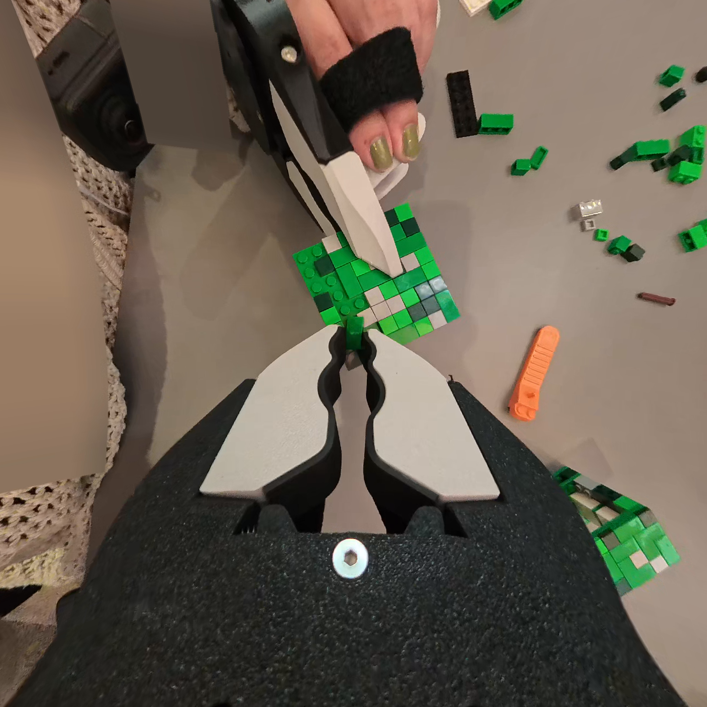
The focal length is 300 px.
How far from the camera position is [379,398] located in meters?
0.091

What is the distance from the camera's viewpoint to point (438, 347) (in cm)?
22.8

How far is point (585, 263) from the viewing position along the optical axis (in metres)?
0.229

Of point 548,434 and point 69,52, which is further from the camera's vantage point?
point 548,434

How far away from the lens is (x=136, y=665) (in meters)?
0.039

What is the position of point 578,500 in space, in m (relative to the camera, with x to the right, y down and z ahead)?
(0.153, 0.100, 0.202)

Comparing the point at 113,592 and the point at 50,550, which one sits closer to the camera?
the point at 113,592

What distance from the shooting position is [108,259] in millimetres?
212

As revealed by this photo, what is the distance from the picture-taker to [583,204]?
0.221m

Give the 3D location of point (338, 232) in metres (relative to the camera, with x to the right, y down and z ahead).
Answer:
(-0.007, -0.059, 0.146)

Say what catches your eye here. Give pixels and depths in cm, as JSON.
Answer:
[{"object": "small green brick", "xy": [354, 331], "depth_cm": 14.1}, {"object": "square green plate", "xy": [375, 275], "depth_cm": 14.7}, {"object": "gray table", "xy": [535, 267], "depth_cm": 22.9}]

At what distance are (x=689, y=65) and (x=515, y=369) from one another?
271mm

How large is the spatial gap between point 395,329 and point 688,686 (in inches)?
14.22

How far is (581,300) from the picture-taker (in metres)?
0.228

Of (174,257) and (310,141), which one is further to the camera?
(174,257)

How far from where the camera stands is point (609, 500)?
18.2cm

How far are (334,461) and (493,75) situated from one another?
0.309 metres

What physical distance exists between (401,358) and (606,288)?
223 mm
